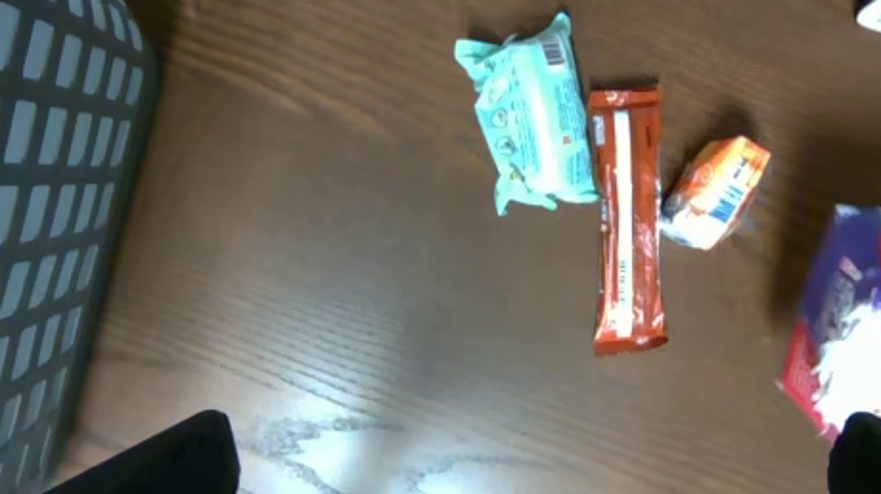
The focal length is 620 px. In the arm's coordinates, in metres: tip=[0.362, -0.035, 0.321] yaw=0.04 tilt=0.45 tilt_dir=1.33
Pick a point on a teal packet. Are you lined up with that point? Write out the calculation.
Teal packet: at (523, 71)
Going straight down, the gripper lands at: (463, 262)
Error right in the picture ~ 0.035 m
Error up in the picture ~ 0.122 m
Picture right, in the arm's axes = (cos(yaw), sin(yaw)) = (cos(0.04), sin(0.04)) = (0.999, 0.040)
Picture up, in the arm's axes = (-sin(yaw), cos(yaw)) = (-0.040, 0.999)
Move = error right * picture right + error up * picture up = 0.035 * (0.999, 0.040) + 0.122 * (-0.040, 0.999) = (0.030, 0.123) m
New position = tip + move = (0.362, -0.035) + (0.030, 0.123) = (0.392, 0.088) m
Length of the move = sqrt(0.030**2 + 0.123**2) = 0.127 m
Lined up (within 0.02 m)? 0.127 >= 0.02, so no
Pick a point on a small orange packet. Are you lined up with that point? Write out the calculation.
Small orange packet: at (627, 110)
Going straight down, the gripper lands at: (463, 262)
Error right in the picture ~ 0.106 m
Error up in the picture ~ 0.103 m
Picture right, in the arm's axes = (cos(yaw), sin(yaw)) = (cos(0.04), sin(0.04)) = (0.999, 0.040)
Picture up, in the arm's axes = (-sin(yaw), cos(yaw)) = (-0.040, 0.999)
Move = error right * picture right + error up * picture up = 0.106 * (0.999, 0.040) + 0.103 * (-0.040, 0.999) = (0.102, 0.107) m
New position = tip + move = (0.362, -0.035) + (0.102, 0.107) = (0.464, 0.072) m
Length of the move = sqrt(0.102**2 + 0.107**2) = 0.148 m
Lined up (within 0.02 m)? 0.148 >= 0.02, so no
